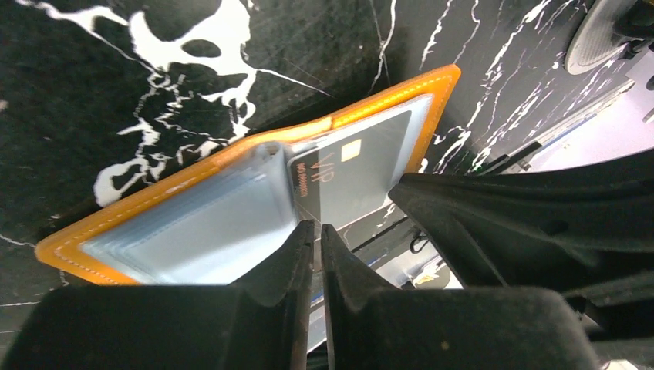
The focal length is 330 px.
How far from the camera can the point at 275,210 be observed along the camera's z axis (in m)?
0.141

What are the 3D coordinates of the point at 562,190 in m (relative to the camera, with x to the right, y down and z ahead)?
(0.100, 0.001, 0.137)

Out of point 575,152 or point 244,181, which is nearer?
point 244,181

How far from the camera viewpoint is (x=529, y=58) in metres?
0.204

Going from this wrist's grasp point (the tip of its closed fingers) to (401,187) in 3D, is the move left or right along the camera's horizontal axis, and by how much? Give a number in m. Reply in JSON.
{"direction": "right", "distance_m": 0.046}

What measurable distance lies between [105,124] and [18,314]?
8.8 cm

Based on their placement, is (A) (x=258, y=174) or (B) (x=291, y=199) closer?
(A) (x=258, y=174)

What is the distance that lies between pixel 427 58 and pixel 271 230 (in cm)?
10.1

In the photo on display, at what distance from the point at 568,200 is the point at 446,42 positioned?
82 mm

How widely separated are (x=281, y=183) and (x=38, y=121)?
0.248 feet

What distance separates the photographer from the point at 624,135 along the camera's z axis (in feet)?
1.695

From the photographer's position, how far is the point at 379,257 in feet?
1.315

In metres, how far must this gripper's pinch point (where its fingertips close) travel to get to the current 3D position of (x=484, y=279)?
0.092

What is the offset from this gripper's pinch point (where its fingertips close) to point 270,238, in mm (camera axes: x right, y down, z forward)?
(-21, 6, 7)

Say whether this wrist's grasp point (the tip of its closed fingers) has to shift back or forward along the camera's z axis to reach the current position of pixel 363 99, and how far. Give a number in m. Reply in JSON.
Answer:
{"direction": "back", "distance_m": 0.022}

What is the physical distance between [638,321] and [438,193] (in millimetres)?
87

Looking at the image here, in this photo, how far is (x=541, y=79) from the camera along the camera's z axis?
247mm

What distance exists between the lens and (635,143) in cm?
50.8

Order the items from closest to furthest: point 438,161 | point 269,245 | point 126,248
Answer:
1. point 126,248
2. point 269,245
3. point 438,161

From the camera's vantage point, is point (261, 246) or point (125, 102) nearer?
point (125, 102)

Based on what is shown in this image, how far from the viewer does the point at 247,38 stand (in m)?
0.087

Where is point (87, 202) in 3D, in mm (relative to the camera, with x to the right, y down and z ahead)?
(-69, 4, 97)

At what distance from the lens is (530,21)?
168 millimetres

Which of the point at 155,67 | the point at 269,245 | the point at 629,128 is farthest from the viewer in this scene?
the point at 629,128

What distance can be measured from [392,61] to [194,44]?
0.078 meters

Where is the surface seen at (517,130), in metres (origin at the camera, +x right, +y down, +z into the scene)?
(0.191, -0.056, 0.321)

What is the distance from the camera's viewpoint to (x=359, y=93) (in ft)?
0.435
